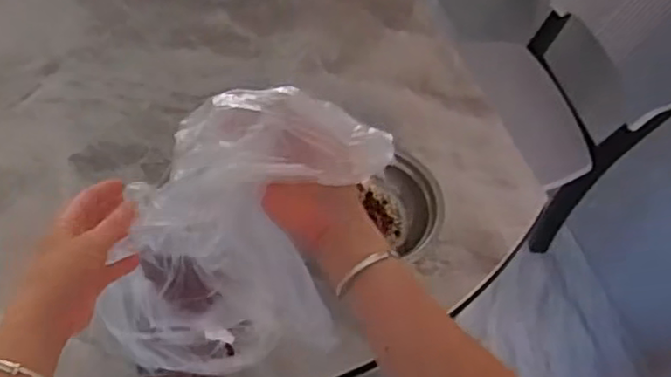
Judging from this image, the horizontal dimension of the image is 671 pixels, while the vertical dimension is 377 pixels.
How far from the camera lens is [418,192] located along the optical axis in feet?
2.726

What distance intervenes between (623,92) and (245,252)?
96.3cm

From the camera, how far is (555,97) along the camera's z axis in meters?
1.460

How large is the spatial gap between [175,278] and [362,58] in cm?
55.3

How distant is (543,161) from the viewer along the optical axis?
149.2 cm

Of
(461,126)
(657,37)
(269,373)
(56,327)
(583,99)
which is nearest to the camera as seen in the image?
(56,327)

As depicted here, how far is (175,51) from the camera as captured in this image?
0.971m

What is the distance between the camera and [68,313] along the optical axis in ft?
1.406

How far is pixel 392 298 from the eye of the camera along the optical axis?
450 millimetres

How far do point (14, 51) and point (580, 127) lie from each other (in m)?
1.090

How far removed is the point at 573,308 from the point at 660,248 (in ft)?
0.816

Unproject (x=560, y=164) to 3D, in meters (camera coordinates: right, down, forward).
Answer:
(0.469, -0.047, 1.443)

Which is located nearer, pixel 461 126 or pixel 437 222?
pixel 437 222

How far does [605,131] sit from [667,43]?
0.187 m

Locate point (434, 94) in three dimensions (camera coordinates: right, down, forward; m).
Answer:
(0.136, -0.132, 0.948)

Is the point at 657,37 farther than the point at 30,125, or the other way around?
the point at 657,37

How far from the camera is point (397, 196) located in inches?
33.33

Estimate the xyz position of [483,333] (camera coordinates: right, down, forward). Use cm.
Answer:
(34.8, 35.4, 157.1)

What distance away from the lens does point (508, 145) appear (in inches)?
36.91

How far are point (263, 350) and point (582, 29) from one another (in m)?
1.077

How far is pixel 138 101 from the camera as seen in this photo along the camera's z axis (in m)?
0.900

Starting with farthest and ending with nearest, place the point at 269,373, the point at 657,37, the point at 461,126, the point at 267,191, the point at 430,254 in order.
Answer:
the point at 657,37
the point at 461,126
the point at 430,254
the point at 269,373
the point at 267,191
